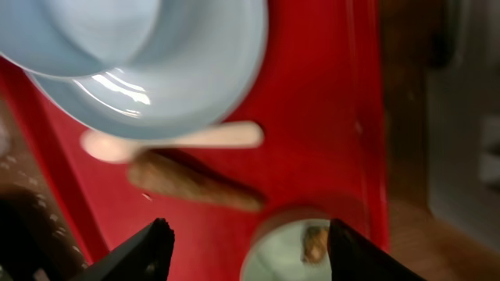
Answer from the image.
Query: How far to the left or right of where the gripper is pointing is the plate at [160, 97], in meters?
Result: 0.076 meters left
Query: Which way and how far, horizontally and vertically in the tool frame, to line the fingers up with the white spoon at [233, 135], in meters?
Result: 0.015 meters left, 0.023 meters down
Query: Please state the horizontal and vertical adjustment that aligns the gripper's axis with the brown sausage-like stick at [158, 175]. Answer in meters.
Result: 0.074 meters left, 0.044 meters down
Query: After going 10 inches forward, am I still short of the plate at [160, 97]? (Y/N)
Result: N
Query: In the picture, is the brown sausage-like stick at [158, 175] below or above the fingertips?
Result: above
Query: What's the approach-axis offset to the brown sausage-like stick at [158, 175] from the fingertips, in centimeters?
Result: 10.4 centimeters
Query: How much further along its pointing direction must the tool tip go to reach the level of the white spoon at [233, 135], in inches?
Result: 5.3 inches
